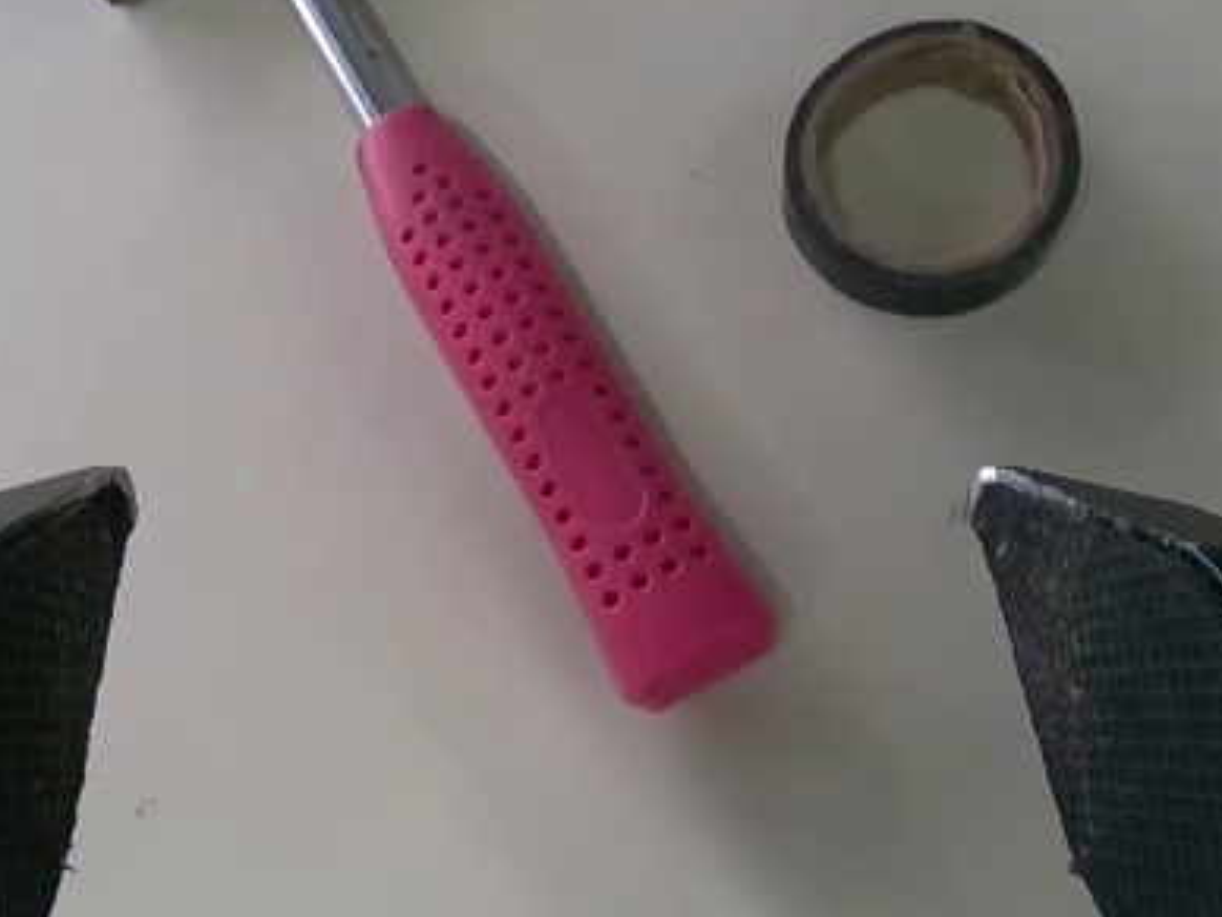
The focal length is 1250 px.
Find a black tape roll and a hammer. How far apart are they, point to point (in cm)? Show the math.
Black tape roll: at (974, 61), depth ~ 18.2 cm
Hammer: at (678, 619), depth ~ 16.5 cm
Gap in the image plane ~ 9.2 cm
Depth gap = 18.2 - 16.5 = 1.7 cm
Distance = sqrt(gap in the image plane**2 + depth gap**2) = sqrt(9.2**2 + 1.7**2) = 9.4 cm
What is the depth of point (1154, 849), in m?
0.077
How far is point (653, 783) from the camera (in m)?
0.170
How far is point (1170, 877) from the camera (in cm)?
7.6
